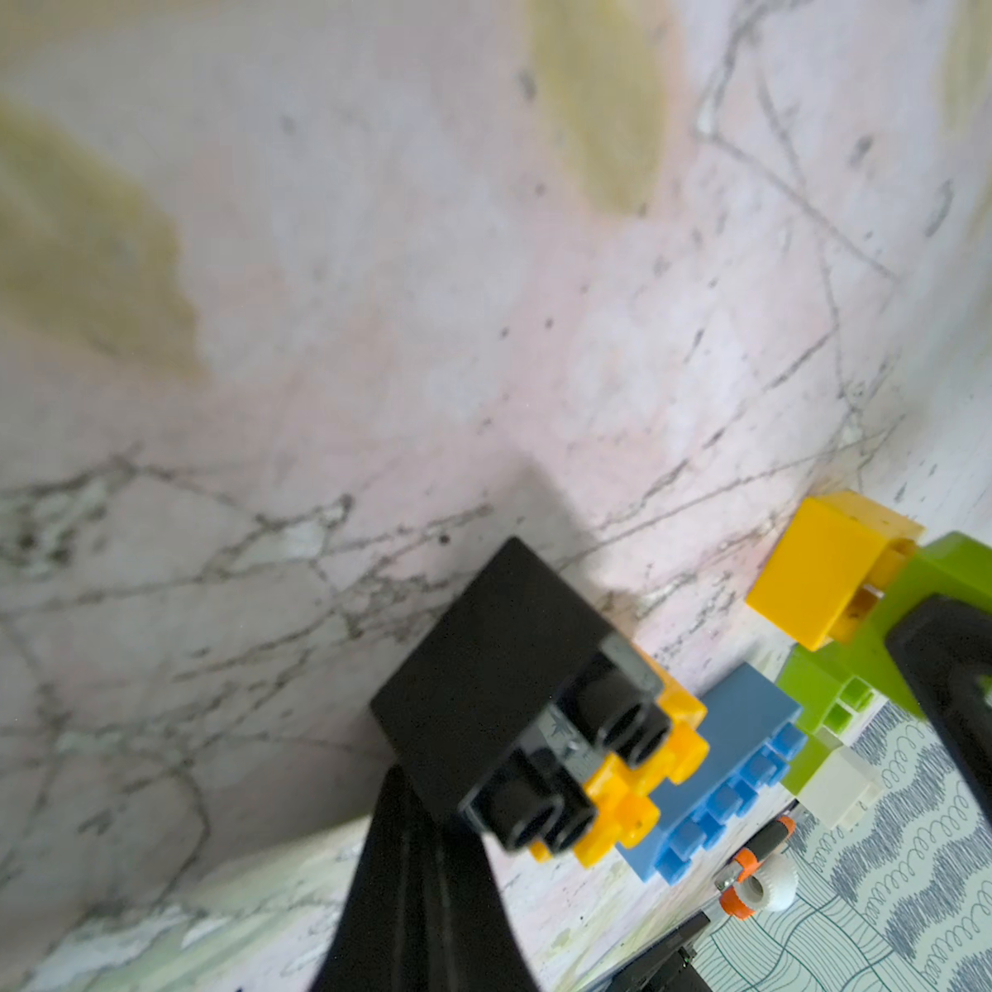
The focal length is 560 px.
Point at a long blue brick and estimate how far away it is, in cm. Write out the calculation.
Pixel: (747, 728)
Edge pixels: (642, 878), (775, 686)
Span in the image = √((775 - 642)² + (878 - 686)²) = 234 px
Real span ≈ 6.9 cm
Distance from the camera = focal length · real span / span in the image = 560 · 6.9 / 234 = 16.5 cm
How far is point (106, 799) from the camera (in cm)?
6.2
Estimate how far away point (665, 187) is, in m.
0.06
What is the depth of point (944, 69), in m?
0.08
